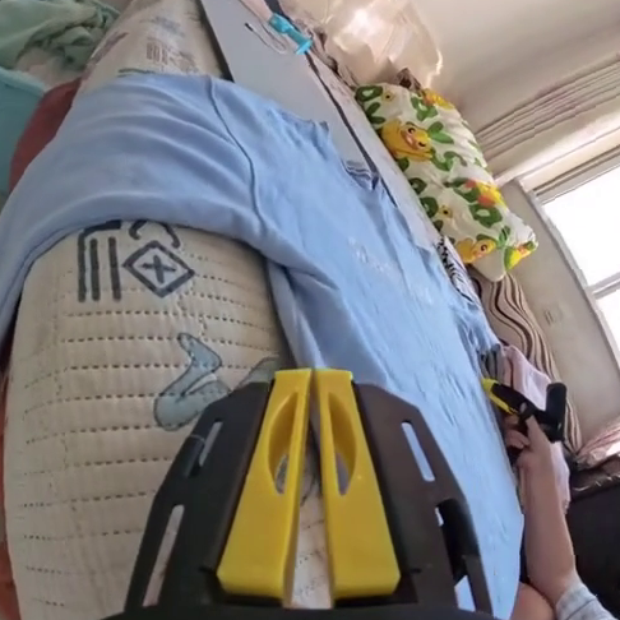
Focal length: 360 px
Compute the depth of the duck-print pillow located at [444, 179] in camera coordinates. 1514 millimeters.
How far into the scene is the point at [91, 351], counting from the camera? 144 millimeters.
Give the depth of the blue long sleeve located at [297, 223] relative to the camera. 304 millimeters.
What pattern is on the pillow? It has yellow cartoon ducks and green shapes on a white background.
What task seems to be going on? folding or arranging a shirt
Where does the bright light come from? the window on the right
